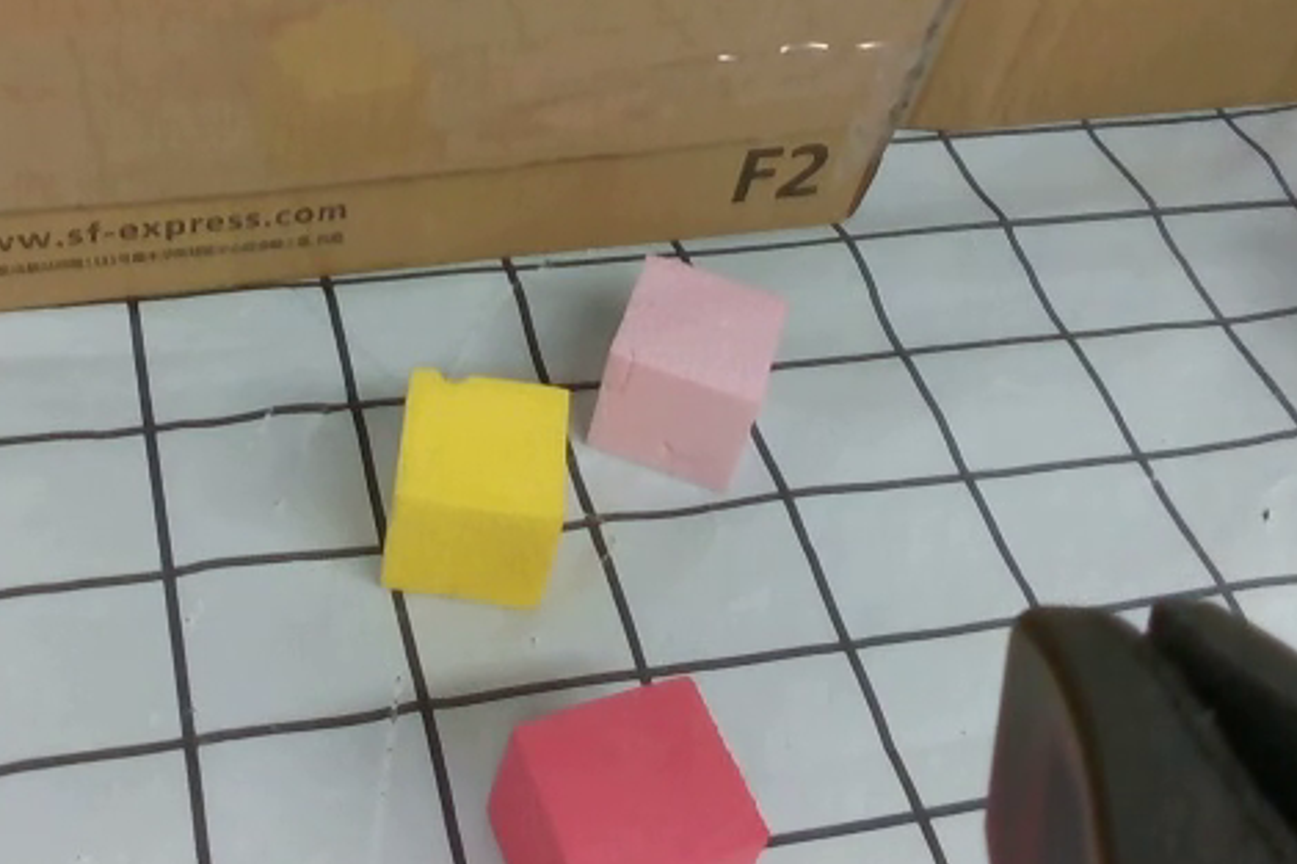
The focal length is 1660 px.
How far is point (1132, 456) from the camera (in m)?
0.44
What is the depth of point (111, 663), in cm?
36.1
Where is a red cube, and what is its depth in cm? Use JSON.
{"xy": [630, 829], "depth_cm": 31.1}
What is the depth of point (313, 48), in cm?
37.4
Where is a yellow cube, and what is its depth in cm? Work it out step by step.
Location: (476, 525)
Edge pixels: (465, 597), (496, 378)
Size in pixels = √((496 - 465)² + (597 - 378)²) = 221 px
True size ≈ 5.0 cm
Depth = focal length × true size / size in pixels = 1660 × 5.0 / 221 = 37.6 cm
